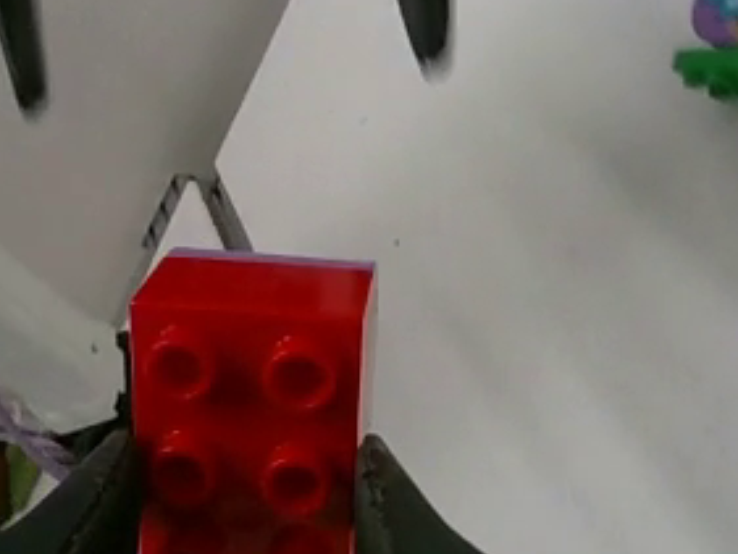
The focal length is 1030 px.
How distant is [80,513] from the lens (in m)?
0.106

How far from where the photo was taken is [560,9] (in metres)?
0.580

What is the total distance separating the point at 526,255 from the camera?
556 mm

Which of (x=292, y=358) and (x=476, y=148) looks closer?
(x=292, y=358)

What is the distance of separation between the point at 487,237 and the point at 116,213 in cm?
52.9

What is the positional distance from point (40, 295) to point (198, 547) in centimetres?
48.2

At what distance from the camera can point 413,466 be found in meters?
0.596

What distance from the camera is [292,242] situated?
30.92 inches

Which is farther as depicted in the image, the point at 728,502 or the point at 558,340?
the point at 558,340

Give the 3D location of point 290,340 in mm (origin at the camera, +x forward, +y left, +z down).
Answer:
(133, 10, 8)

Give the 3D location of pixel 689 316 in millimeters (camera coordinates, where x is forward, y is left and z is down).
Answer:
(457, -138, 18)

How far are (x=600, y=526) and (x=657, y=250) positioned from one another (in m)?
0.129

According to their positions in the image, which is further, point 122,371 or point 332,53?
point 332,53

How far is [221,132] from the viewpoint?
39.40 inches

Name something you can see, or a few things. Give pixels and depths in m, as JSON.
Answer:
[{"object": "red brick", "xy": [250, 466], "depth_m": 0.140}]

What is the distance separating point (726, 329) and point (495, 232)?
0.171 metres

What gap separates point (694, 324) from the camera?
45.5 centimetres

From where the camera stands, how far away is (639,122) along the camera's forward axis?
510 millimetres
